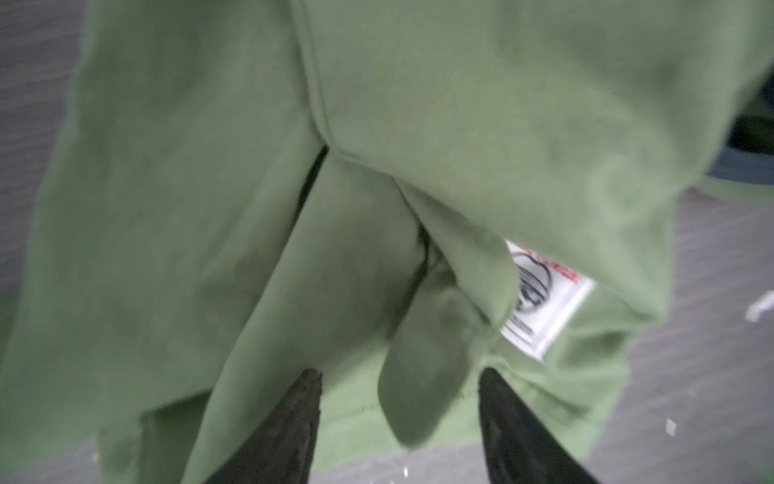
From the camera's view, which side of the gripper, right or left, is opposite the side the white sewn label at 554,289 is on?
Left.
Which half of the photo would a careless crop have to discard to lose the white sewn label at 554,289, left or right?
Right.
